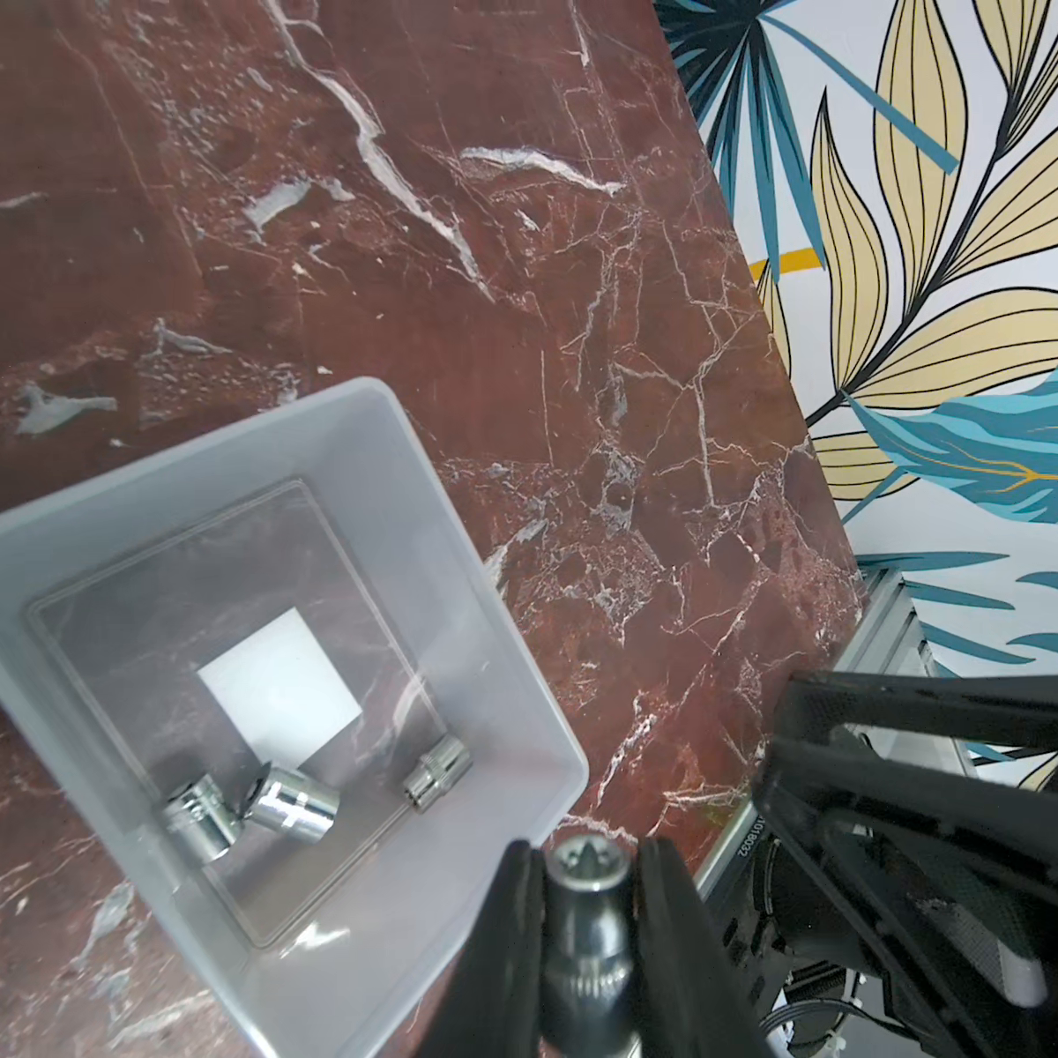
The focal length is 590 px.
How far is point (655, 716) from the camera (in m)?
0.331
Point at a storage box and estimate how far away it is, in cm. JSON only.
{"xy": [144, 478], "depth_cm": 14.0}
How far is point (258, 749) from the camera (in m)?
0.202
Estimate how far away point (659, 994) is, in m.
0.062
